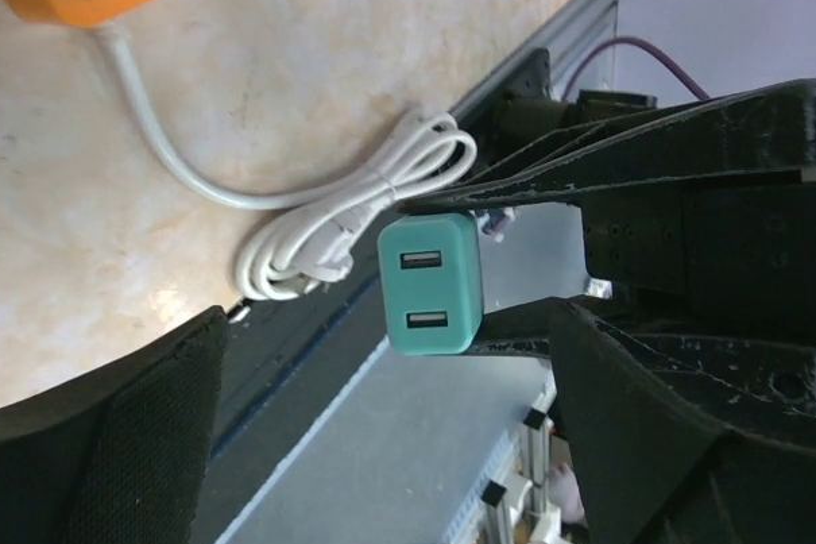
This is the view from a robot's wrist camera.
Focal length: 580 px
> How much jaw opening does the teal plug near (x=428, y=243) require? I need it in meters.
0.030 meters
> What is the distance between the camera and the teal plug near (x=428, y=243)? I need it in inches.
6.7 inches
